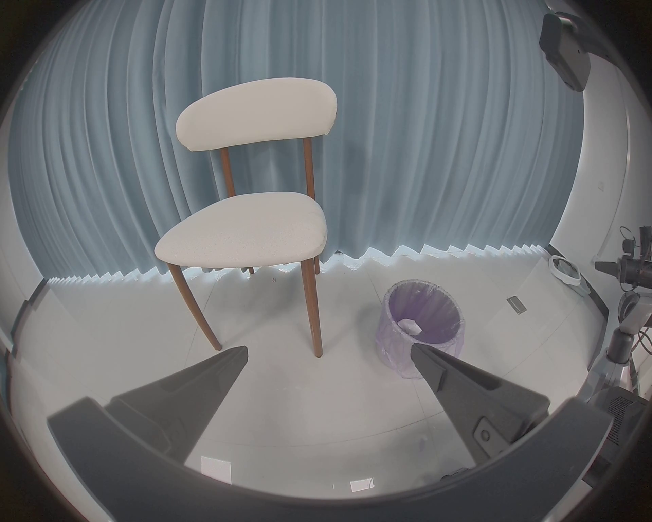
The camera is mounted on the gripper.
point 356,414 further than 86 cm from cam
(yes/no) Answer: No
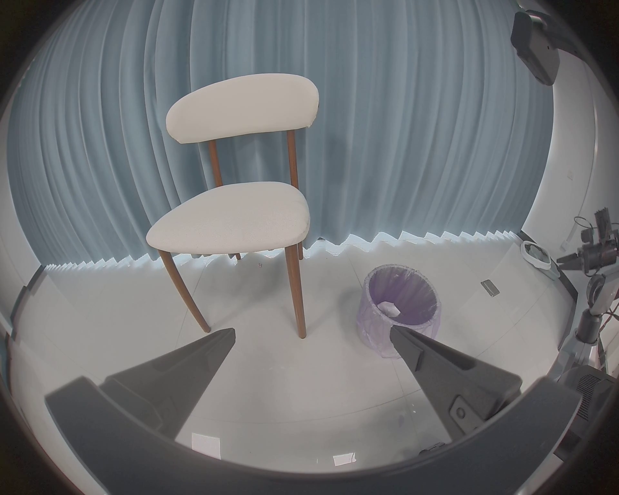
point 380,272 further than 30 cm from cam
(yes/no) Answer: Yes
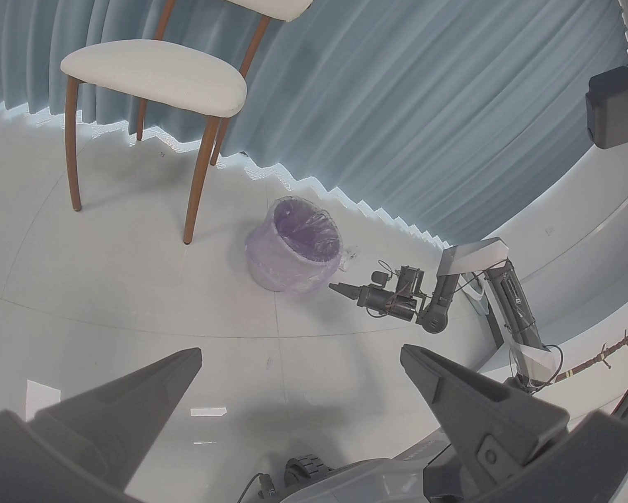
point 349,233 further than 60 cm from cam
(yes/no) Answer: Yes
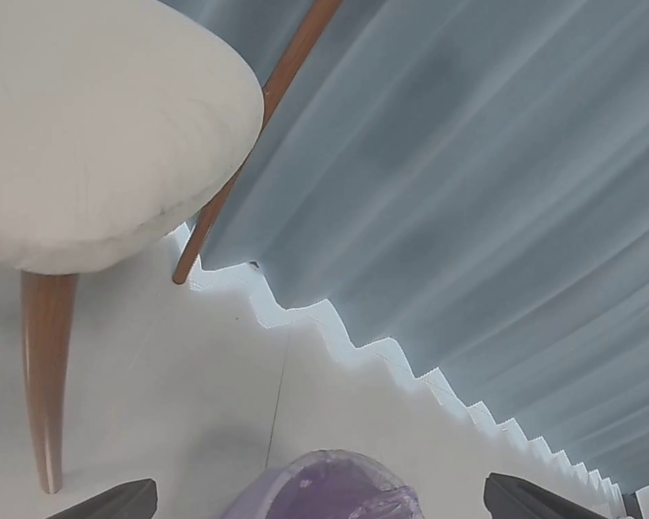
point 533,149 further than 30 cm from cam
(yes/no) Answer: Yes
